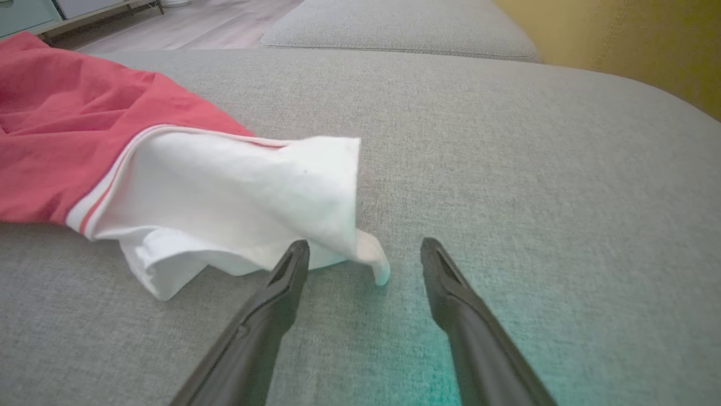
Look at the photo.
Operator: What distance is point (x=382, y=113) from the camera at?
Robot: 20.2 cm
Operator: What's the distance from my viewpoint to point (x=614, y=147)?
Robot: 18.7 cm
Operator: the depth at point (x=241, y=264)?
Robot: 11.2 cm
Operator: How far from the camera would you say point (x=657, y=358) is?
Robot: 10.1 cm
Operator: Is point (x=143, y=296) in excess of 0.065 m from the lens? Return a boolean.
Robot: true
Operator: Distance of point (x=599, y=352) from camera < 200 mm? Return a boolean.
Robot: true
